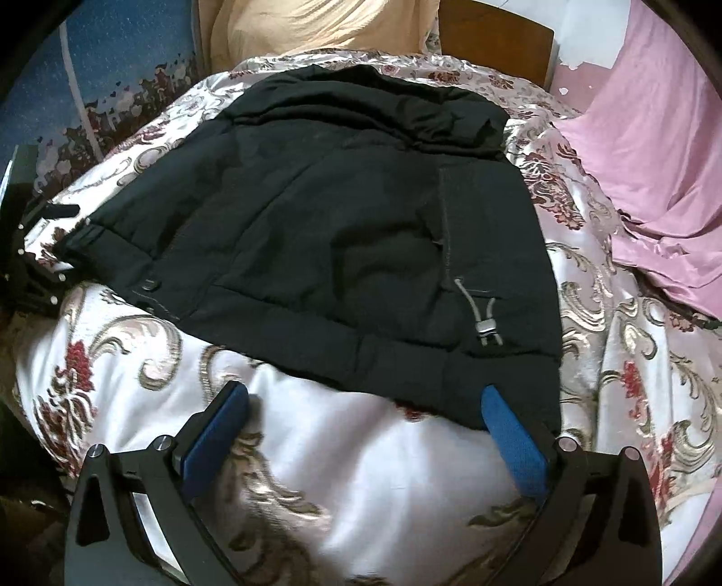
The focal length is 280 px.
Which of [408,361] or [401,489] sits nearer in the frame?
[401,489]

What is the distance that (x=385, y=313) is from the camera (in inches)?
5.87

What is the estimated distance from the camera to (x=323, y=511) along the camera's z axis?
7.7cm

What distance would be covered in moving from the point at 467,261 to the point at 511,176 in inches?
7.81

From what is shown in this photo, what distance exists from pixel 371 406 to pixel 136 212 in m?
0.260

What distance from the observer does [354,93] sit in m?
0.314

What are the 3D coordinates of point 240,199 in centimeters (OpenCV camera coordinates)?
(-10.6, -9.3, 21.4)

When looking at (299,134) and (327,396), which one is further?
(299,134)

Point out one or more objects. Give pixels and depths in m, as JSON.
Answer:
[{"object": "jacket", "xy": [316, 203], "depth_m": 0.204}]

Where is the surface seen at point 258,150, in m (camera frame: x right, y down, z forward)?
(-0.124, -0.187, 0.279)

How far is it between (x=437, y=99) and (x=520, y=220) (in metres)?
0.341

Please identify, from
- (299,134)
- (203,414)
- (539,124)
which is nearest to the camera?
(203,414)

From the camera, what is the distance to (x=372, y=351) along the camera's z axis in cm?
13.7

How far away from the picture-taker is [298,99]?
0.323 metres

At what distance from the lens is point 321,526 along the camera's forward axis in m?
0.074

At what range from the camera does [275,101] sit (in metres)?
0.334

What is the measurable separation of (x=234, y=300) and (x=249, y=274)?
19 millimetres

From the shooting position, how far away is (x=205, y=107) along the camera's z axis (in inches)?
16.27
